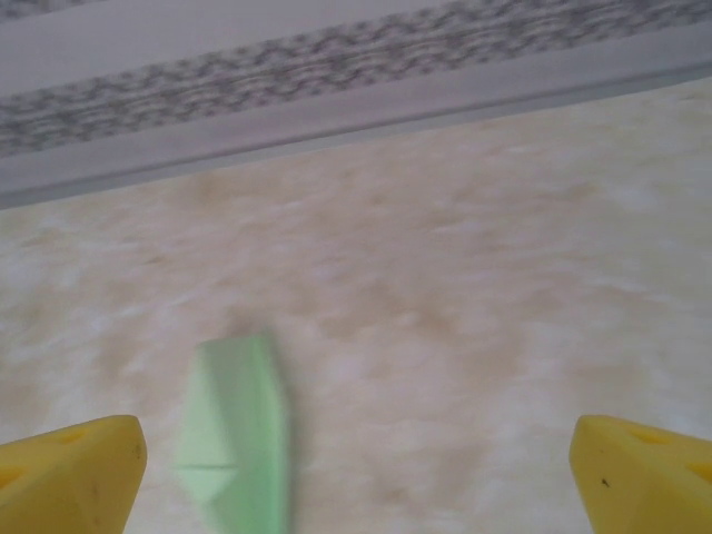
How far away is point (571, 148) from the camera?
431mm

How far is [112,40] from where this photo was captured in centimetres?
41.7

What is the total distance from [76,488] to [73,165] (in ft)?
1.817

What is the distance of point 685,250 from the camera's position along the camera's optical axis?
359 millimetres

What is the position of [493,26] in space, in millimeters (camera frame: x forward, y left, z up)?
(430, -136, 244)

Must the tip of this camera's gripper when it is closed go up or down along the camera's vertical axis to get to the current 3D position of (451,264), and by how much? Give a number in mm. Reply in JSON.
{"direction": "up", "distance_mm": 42}

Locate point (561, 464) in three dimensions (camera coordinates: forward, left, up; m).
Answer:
(0.291, -0.138, -0.130)

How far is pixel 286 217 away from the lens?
1.411ft

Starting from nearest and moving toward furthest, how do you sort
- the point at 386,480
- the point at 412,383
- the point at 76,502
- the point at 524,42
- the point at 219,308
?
the point at 76,502 → the point at 386,480 → the point at 412,383 → the point at 219,308 → the point at 524,42

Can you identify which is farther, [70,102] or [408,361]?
[70,102]

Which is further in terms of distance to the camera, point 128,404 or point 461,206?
point 461,206

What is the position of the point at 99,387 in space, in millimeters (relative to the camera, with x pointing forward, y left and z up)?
(361, 214, -97)

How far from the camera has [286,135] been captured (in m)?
0.501

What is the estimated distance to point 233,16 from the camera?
0.410 meters

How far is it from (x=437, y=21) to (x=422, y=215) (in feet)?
0.631

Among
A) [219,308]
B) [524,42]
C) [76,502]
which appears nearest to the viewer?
[76,502]

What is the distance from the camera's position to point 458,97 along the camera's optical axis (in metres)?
0.491

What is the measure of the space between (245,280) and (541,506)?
0.945ft

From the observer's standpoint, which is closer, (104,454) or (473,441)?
(104,454)

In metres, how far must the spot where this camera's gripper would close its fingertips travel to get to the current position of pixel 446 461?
0.237

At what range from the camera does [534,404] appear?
0.313 meters

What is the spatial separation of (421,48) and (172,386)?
397 mm

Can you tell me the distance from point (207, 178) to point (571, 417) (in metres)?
0.408

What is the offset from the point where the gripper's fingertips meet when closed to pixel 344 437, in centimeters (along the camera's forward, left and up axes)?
(22.5, 0.9, -8.6)

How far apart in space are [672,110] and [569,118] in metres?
0.103

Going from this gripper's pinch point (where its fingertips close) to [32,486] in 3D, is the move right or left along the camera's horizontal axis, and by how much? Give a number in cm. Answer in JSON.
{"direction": "left", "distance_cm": 4.8}

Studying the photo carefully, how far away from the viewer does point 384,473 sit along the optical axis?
0.303m
